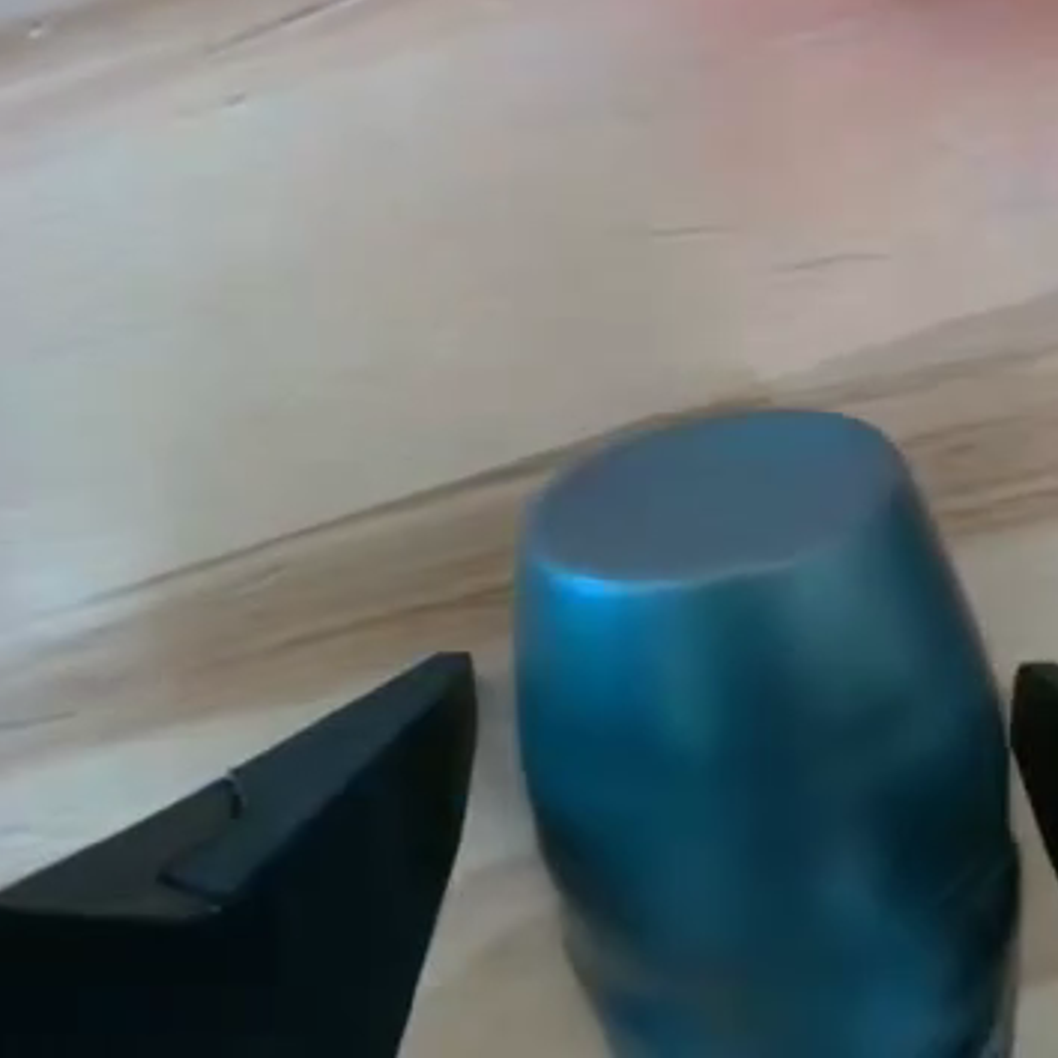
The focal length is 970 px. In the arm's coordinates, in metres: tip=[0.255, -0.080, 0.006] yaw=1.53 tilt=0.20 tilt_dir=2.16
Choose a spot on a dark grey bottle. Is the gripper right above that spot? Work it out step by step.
Dark grey bottle: at (757, 730)
Where the gripper would land: (749, 697)
Gap right in the picture ≈ -0.004 m
Gap up in the picture ≈ 0.006 m, ignoring height (the point only appears below the landing spot because of the viewpoint)
Picture right, in the arm's axes = (cos(yaw), sin(yaw)) = (cos(1.53), sin(1.53)) = (0.041, 0.999)
Picture up, in the arm's axes = (-sin(yaw), cos(yaw)) = (-0.999, 0.041)
Move = gap right × picture right + gap up × picture up = -0.004 × (0.041, 0.999) + 0.006 × (-0.999, 0.041) = (-0.006, -0.004) m
New position = tip + move = (0.255, -0.080) + (-0.006, -0.004) = (0.249, -0.084) m
Length of the move = √((-0.006)² + (-0.004)²) = 0.007 m
Lined up (within 0.02 m)? 0.007 < 0.02, so yes
